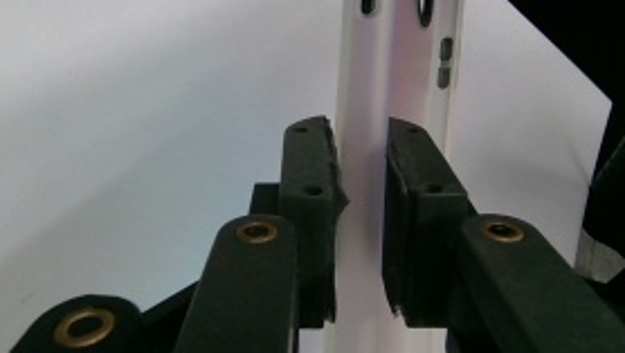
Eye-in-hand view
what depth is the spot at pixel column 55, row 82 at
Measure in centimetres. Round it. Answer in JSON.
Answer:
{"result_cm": 19}
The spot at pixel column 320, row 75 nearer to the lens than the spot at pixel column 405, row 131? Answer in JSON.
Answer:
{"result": false}
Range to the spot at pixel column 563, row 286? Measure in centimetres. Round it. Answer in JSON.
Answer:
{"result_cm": 6}
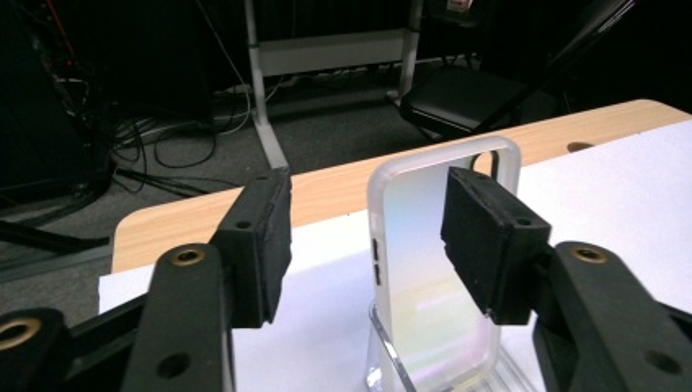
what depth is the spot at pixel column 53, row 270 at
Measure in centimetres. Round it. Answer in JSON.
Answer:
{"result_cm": 111}
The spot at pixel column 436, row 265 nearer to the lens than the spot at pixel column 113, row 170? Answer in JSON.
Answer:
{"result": true}
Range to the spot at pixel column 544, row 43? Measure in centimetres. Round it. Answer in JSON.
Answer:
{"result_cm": 123}
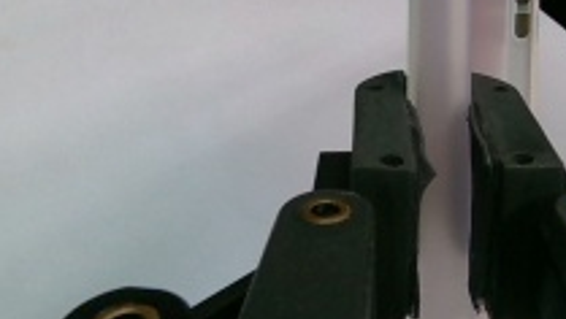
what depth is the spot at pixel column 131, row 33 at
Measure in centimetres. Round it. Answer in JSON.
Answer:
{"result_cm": 31}
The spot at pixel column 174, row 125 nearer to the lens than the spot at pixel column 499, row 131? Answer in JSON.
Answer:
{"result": false}
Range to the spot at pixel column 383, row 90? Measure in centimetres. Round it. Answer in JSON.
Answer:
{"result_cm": 11}
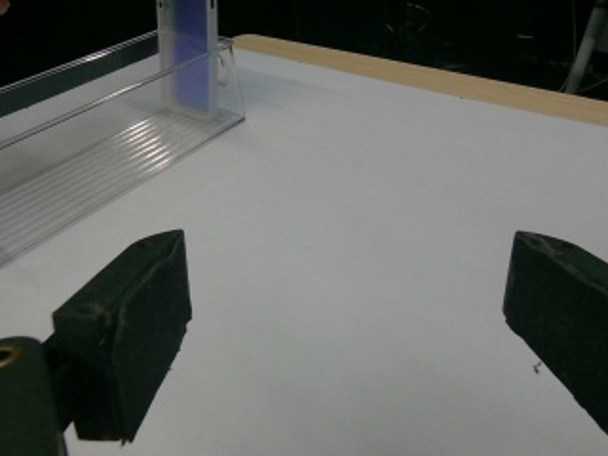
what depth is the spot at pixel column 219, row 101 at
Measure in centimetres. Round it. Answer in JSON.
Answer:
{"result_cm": 40}
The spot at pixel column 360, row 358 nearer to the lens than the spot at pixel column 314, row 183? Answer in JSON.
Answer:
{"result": true}
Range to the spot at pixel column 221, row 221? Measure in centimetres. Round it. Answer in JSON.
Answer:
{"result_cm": 29}
